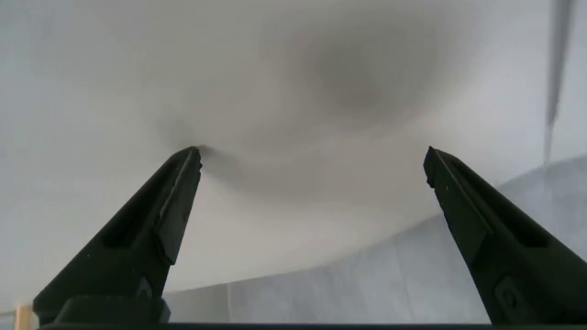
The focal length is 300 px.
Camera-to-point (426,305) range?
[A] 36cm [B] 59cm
B
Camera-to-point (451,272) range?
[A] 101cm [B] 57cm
B
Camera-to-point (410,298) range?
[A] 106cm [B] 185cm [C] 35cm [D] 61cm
D
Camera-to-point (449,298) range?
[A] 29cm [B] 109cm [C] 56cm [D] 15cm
C
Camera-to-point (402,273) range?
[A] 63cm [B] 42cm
A
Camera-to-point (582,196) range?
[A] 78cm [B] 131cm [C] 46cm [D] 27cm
C
